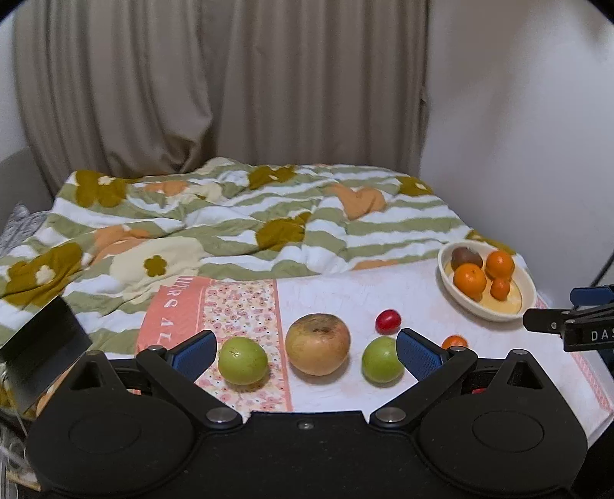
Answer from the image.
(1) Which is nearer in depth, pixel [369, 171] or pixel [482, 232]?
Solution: Pixel [482, 232]
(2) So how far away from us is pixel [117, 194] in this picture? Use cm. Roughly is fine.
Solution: 86 centimeters
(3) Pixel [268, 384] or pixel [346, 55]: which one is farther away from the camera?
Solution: Pixel [346, 55]
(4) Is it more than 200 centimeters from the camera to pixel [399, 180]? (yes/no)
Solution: No
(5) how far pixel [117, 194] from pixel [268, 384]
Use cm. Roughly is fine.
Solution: 94 centimeters
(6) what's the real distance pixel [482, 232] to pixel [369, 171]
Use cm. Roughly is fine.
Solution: 61 centimeters
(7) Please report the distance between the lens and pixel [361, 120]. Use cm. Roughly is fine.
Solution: 137 centimeters
